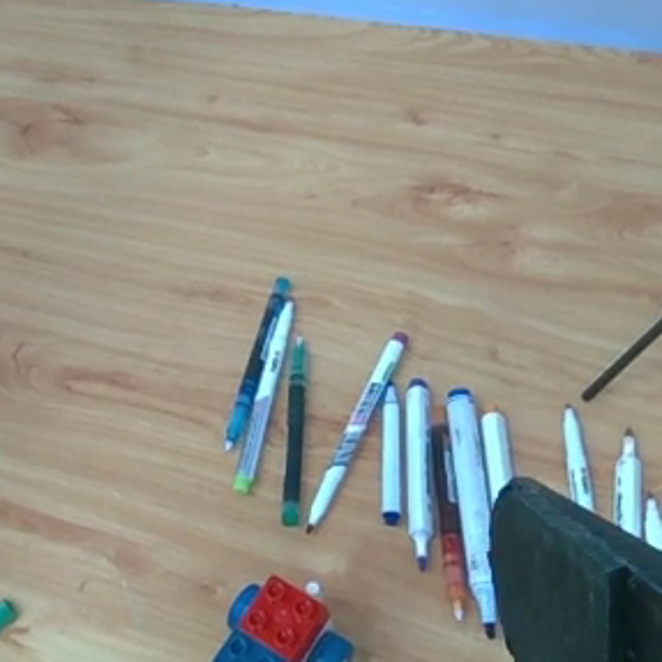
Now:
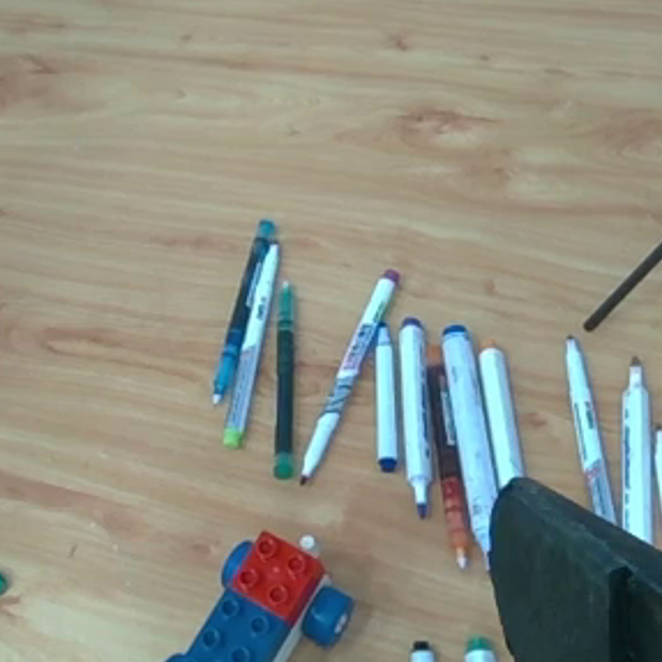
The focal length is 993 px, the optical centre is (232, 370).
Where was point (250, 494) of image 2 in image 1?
[257, 539]
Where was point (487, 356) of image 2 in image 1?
[490, 419]
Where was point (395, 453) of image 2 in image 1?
[398, 507]
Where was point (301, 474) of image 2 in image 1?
[307, 522]
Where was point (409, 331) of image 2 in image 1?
[416, 391]
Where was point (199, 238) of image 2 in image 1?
[217, 291]
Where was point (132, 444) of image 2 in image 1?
[144, 484]
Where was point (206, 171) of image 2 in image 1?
[226, 227]
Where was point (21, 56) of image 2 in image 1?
[51, 105]
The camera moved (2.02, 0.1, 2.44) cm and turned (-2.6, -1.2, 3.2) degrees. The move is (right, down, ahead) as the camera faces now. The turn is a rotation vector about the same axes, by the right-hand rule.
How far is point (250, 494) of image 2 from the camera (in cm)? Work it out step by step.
In image 1: (257, 539)
Lens distortion: small
Corrected for the turn = (257, 539) rotated by (2.6, 1.2, -3.2) degrees = (286, 491)
Parallax in x = 286 − 250 = 36 px
Pixels from centre = 286 − 232 = 54 px
Depth = (focal length × move right − pixels from centre × move ahead) ÷ parallax = (993 × 2.02 − 54 × 2.44) ÷ 36 = (2005.86 − 131.76) ÷ 36 = 1874.1 ÷ 36 = 52.1 cm
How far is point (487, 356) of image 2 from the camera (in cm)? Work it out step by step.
In image 1: (490, 419)
Lens distortion: small
Corrected for the turn = (490, 419) rotated by (2.6, 1.2, -3.2) degrees = (513, 359)
Parallax in x = 513 − 487 = 26 px
Pixels from centre = 513 − 232 = 281 px
Depth = (focal length × move right − pixels from centre × move ahead) ÷ parallax = (993 × 2.02 − 281 × 2.44) ÷ 26 = (2005.86 − 685.64) ÷ 26 = 1320.22 ÷ 26 = 50.8 cm
